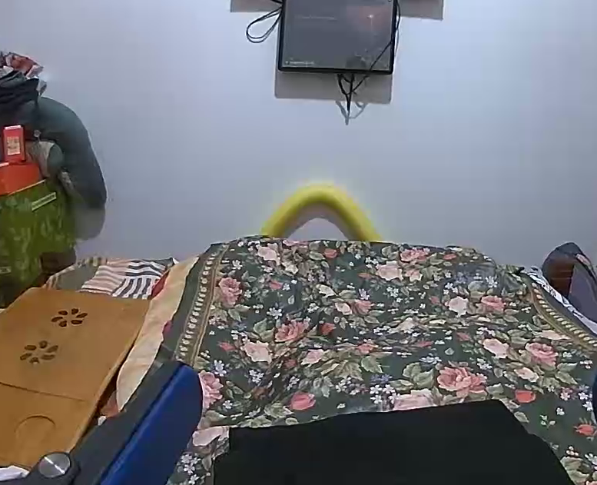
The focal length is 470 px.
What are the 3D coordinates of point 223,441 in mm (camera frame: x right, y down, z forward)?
(-89, 215, 484)

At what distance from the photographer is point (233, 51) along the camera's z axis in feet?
5.22

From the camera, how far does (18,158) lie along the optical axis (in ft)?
4.61

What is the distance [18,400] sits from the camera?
61.1cm

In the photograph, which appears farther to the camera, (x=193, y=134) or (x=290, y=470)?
(x=193, y=134)

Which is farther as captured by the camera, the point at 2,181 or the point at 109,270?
the point at 2,181

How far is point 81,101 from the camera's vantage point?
165.5 centimetres

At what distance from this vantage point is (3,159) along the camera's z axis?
1.38 meters

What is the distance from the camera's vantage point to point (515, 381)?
526 millimetres

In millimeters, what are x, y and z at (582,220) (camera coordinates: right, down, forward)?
(1194, -89, 1741)

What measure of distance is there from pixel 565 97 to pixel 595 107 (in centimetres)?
15.2

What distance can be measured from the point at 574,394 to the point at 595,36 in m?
1.64

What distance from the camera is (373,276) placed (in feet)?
3.22

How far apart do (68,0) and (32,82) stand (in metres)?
0.38

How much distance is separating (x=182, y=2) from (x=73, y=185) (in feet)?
2.54

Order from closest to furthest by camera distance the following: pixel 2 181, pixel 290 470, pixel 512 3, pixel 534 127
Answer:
1. pixel 290 470
2. pixel 2 181
3. pixel 512 3
4. pixel 534 127

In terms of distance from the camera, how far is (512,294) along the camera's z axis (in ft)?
2.86

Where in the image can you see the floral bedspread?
(396, 320)
